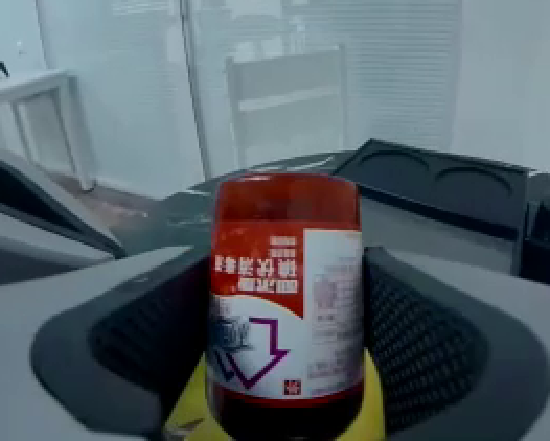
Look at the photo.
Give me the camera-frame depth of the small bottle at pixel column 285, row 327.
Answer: Roughly 8.5 cm.
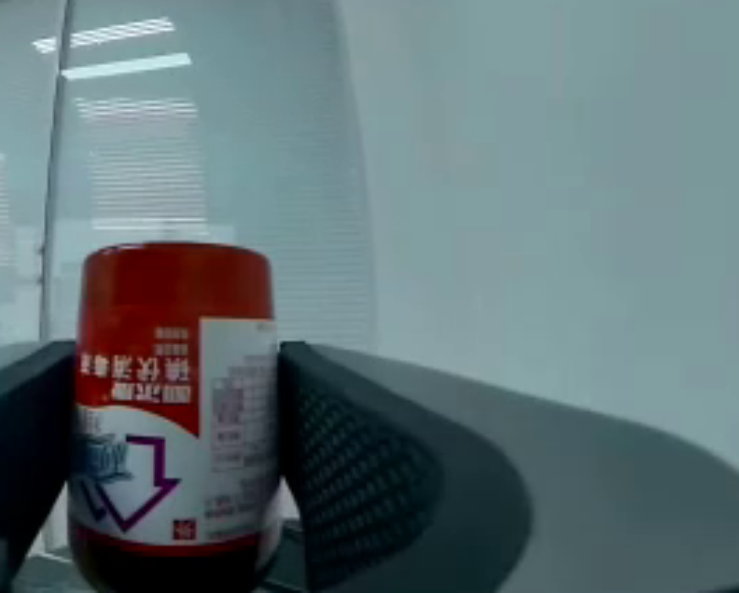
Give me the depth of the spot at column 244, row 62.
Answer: Roughly 121.2 cm.
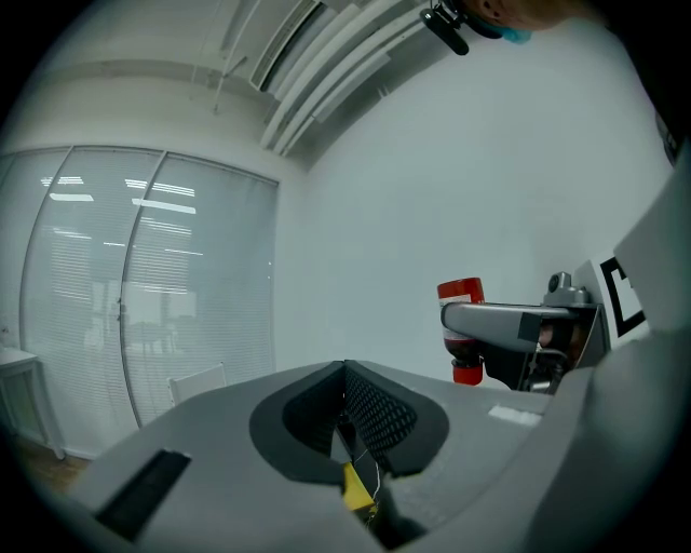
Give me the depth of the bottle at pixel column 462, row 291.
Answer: Roughly 12.6 cm.
